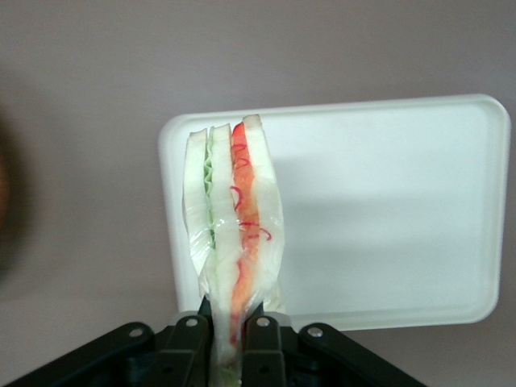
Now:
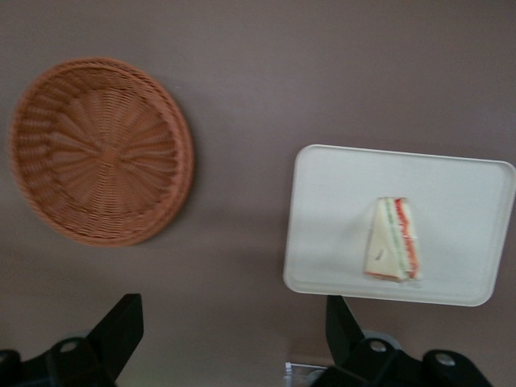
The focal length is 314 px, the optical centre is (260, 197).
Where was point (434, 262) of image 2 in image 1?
[403, 266]
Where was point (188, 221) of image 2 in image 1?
[30, 258]
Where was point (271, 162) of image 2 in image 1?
[129, 153]
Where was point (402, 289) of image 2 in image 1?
[362, 312]
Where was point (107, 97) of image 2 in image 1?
out of view
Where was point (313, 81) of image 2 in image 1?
[165, 19]
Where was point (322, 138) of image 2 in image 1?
[198, 104]
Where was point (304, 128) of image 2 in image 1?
[167, 94]
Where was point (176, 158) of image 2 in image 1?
out of view
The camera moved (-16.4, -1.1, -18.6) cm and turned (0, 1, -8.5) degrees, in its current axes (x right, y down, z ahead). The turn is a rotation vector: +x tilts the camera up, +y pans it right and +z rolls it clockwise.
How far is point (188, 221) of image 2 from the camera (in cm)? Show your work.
Same point in image 1: (30, 258)
Lens distortion: small
Without the rotation = (30, 258) rotated by (0, -1, 8.5) degrees = (15, 223)
Disparity in x = 15 - 188 = -173 px
Pixels from centre = 15 - 260 = -245 px
Depth = (focal length · move right - pixels from centre · move ahead) / disparity = (314 · (-16.4) - (-245) · (-18.6)) / (-173) = (-5149.6 - 4557) / (-173) = -9706.6 / (-173) = 56.1 cm
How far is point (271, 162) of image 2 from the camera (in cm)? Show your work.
Same point in image 1: (129, 153)
Lens distortion: small
Without the rotation = (129, 153) rotated by (0, -1, 8.5) degrees = (131, 133)
Disparity in x = 131 - 271 = -140 px
Pixels from centre = 131 - 260 = -129 px
Depth = (focal length · move right - pixels from centre · move ahead) / disparity = (314 · (-16.4) - (-129) · (-18.6)) / (-140) = (-5149.6 - 2399.4) / (-140) = -7549 / (-140) = 53.9 cm
